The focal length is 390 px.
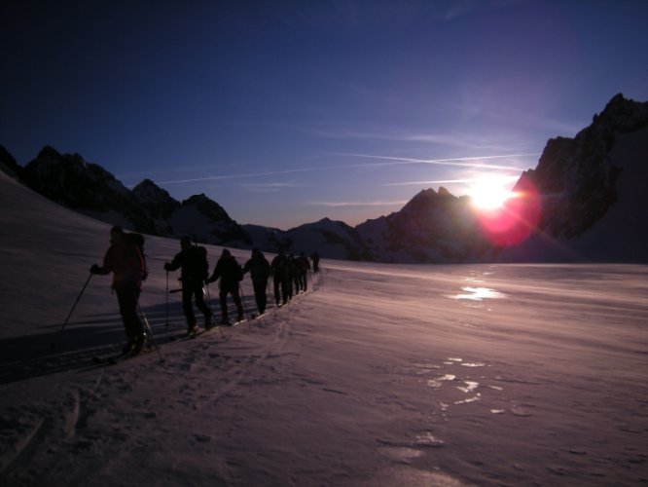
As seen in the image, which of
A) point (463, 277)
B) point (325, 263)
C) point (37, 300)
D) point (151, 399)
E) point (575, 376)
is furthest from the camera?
point (325, 263)

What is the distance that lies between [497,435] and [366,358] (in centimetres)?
297

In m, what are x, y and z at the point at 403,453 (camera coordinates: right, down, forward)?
(0.68, 1.80, 3.31)

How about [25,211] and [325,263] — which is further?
[325,263]

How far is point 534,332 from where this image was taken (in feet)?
33.4

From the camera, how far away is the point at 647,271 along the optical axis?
150 feet

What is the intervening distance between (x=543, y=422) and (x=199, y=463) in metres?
3.50

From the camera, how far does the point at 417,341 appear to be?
8156mm

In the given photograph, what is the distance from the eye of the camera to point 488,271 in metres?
53.3

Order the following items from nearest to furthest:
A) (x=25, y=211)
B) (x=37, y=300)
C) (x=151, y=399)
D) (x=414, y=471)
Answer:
(x=414, y=471)
(x=151, y=399)
(x=37, y=300)
(x=25, y=211)

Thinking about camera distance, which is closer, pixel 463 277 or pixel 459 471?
pixel 459 471

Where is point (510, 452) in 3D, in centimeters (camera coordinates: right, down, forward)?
(164, 184, 341)

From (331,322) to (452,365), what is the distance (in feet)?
14.5

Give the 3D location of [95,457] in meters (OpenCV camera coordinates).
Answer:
(-1.84, 1.72, 3.11)

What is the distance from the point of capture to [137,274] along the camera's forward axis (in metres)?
6.45

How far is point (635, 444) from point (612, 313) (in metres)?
14.3

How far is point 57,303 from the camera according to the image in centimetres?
912

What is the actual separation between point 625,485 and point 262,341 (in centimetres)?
592

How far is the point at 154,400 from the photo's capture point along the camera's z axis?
4.32 m

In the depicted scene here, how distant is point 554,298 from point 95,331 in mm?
21190

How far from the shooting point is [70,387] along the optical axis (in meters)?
4.71

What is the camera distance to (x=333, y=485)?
2.84 meters

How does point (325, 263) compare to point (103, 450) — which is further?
point (325, 263)
